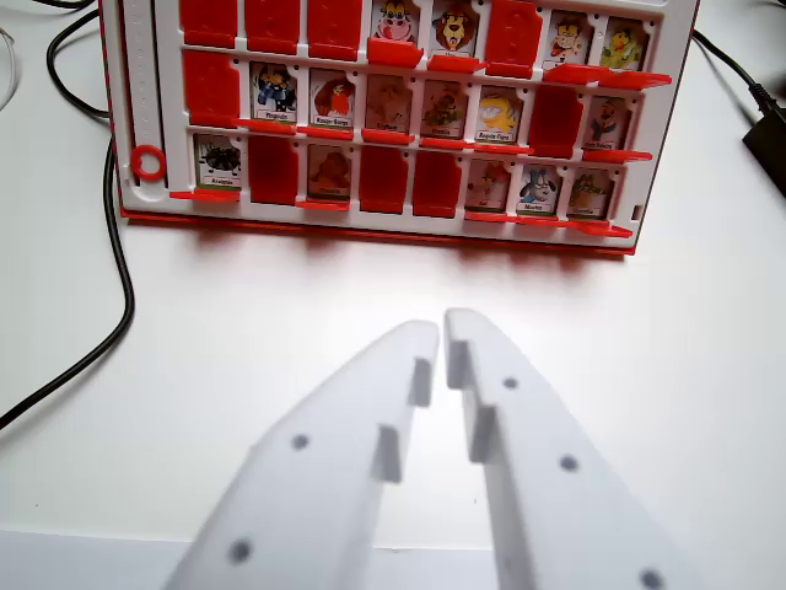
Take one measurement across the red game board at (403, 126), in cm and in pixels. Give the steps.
True size ≈ 30.6 cm
Edge pixels: (113, 126), (667, 126)
Size in pixels = 667 − 113 = 554 px
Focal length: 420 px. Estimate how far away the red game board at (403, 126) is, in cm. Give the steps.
Distance = focal length × true size / size in pixels = 420 × 30.6 / 554 = 23.2 cm
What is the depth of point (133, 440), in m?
0.200
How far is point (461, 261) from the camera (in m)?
0.262
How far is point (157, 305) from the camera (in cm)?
23.2
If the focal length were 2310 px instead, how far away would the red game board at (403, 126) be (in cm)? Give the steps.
Distance = focal length × true size / size in pixels = 2310 × 30.6 / 554 = 127.6 cm
